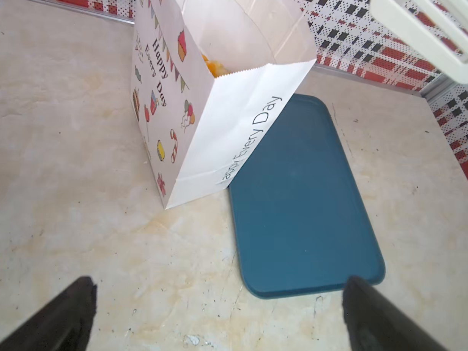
### Tell me whether the jaws would still fall short of the paper bag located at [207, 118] once pushed 7 cm along their axis. Reply YES or NO.
YES.

### pointing at the paper bag: required horizontal and vertical move
0.8 cm to the left and 0.9 cm up.

